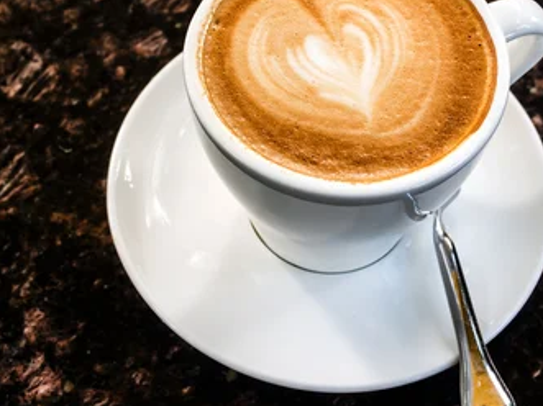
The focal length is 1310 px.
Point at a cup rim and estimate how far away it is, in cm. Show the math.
Location: (340, 185)
Endpoints: (186, 90), (507, 94)
Apparent size = sqrt((507 - 186)**2 + (94 - 90)**2) = 321 px
Physical size ~ 9.4 cm
Distance = focal length * physical size / apparent size = 1310 * 9.4 / 321 = 38.4 cm
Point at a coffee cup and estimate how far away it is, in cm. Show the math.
Location: (360, 203)
Endpoints: (248, 213), (537, 4)
Apparent size = sqrt((537 - 248)**2 + (213 - 4)**2) = 357 px
Physical size ~ 10.8 cm
Distance = focal length * physical size / apparent size = 1310 * 10.8 / 357 = 39.6 cm
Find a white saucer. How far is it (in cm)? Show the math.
Location: (307, 305)
Endpoints: (114, 236), (533, 282)
Apparent size = sqrt((533 - 114)**2 + (282 - 236)**2) = 422 px
Physical size ~ 13.9 cm
Distance = focal length * physical size / apparent size = 1310 * 13.9 / 422 = 43.1 cm
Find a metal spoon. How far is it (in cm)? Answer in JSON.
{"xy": [469, 339], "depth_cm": 40.4}
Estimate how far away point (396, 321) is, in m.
0.42
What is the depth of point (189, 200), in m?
0.45
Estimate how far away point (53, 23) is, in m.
0.51
